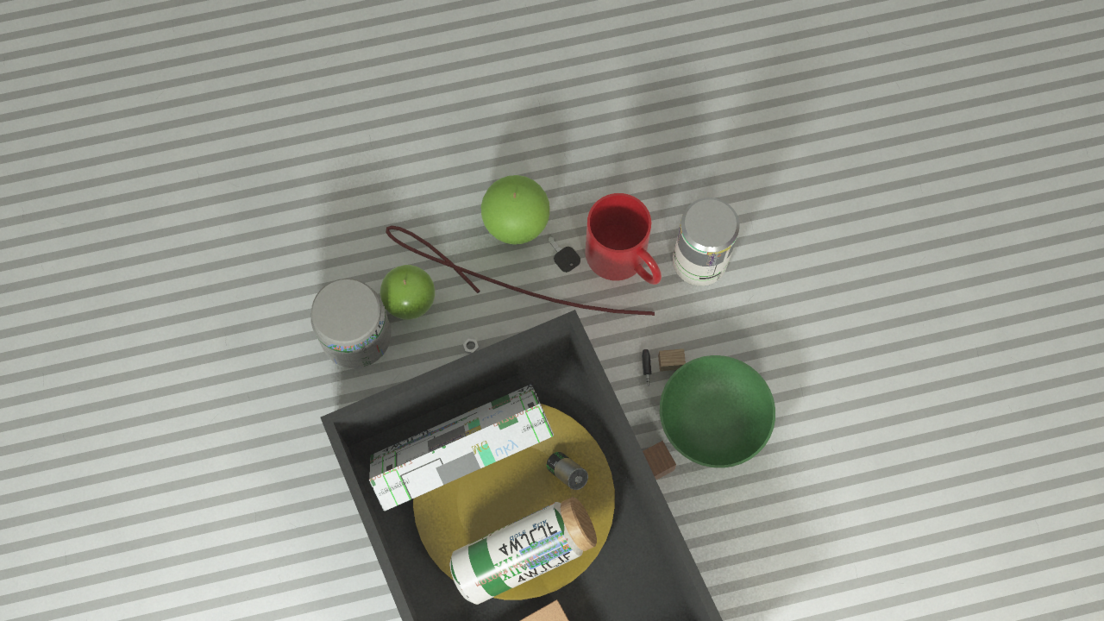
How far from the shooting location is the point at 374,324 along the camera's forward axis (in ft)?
5.159

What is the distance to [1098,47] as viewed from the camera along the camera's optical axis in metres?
1.791

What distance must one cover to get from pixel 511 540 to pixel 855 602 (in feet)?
1.300

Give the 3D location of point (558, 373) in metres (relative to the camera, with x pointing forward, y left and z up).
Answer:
(1.650, -0.008, -0.073)

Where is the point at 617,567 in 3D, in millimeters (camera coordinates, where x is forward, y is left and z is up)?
(1578, -73, -287)

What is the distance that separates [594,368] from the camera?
5.021 feet

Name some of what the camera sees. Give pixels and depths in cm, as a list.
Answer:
- bowl [717, 411]: 163.5 cm

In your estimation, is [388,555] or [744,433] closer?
[388,555]

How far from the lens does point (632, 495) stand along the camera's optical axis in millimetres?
1604

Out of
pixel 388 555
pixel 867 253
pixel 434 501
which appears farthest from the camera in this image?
pixel 867 253

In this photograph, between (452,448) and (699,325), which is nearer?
(452,448)

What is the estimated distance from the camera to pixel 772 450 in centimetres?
162.4

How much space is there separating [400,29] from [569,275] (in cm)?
39.6

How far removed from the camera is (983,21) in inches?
70.98

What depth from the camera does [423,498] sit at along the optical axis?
1.585 meters

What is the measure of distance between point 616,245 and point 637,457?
30.9 centimetres

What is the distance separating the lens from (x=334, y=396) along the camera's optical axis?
164.4 centimetres

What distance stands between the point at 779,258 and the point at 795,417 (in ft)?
0.649
